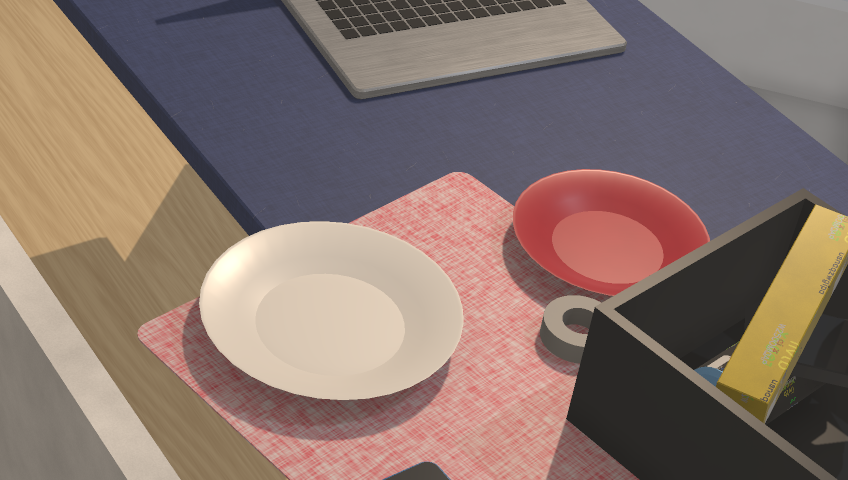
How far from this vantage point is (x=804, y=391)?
1282mm

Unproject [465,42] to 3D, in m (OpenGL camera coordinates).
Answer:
(0.043, 0.204, -1.671)

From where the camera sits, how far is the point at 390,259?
1.381 metres

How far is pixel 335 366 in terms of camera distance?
1288 mm

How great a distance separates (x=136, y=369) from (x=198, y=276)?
0.230m

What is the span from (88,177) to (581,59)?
126.5 centimetres

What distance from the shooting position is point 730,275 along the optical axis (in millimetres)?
1325

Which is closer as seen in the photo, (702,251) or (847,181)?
(702,251)

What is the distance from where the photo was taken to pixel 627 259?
1439 mm

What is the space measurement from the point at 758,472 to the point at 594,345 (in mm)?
159

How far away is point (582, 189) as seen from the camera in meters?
1.494

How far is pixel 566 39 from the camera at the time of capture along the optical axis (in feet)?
5.577

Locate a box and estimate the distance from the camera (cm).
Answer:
(787, 314), 120.8 cm

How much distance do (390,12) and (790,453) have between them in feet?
2.481

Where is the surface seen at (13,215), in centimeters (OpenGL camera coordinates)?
(-66.5, 4.0, -262.4)

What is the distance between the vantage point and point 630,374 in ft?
3.946

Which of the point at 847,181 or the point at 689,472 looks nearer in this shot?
the point at 689,472
